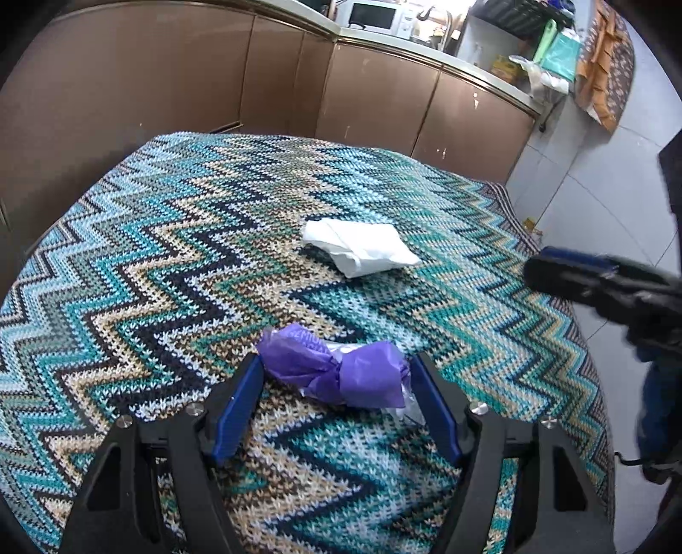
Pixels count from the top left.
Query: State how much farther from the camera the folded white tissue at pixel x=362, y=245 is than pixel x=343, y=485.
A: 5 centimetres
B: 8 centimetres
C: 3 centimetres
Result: B
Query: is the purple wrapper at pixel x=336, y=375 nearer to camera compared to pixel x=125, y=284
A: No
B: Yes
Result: B
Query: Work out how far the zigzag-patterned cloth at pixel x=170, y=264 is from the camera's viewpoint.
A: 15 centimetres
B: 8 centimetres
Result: A
